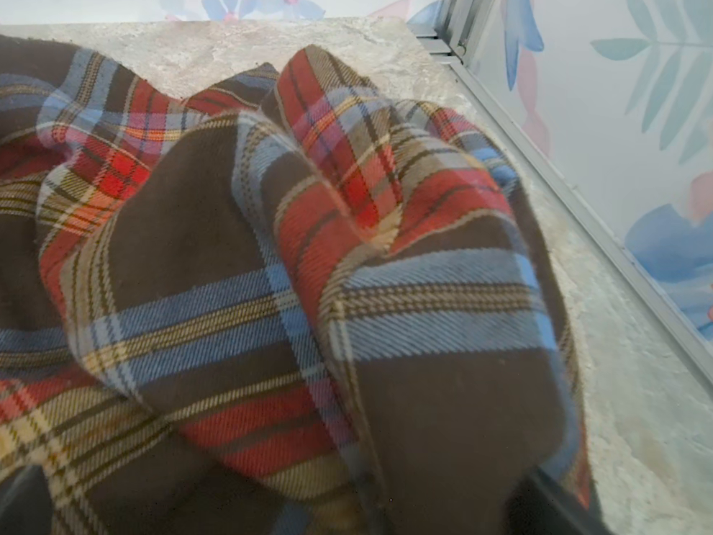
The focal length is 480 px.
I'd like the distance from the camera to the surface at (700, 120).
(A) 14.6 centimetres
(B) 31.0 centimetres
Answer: B
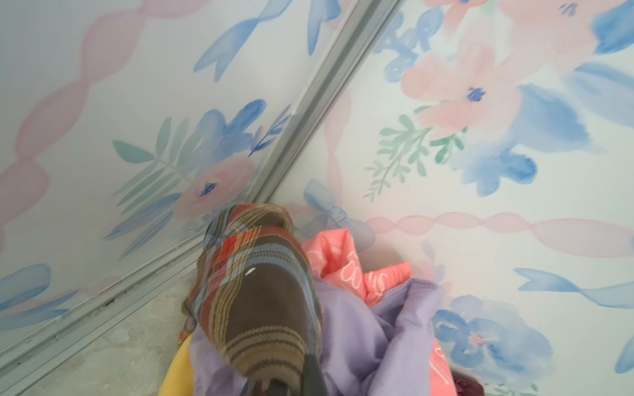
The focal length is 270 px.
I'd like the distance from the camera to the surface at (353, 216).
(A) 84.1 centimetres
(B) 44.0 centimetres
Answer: B
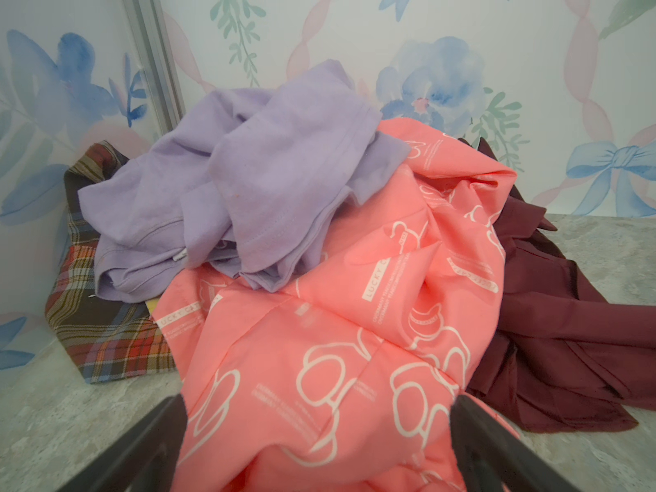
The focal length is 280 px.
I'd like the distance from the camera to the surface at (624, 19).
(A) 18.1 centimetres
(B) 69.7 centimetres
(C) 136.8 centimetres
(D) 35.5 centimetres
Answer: D
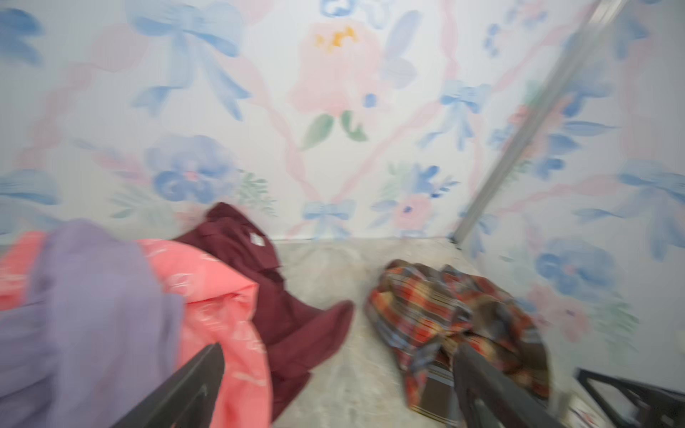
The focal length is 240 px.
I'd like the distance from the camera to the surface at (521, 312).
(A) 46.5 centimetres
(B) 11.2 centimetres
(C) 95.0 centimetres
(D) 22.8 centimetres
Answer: A
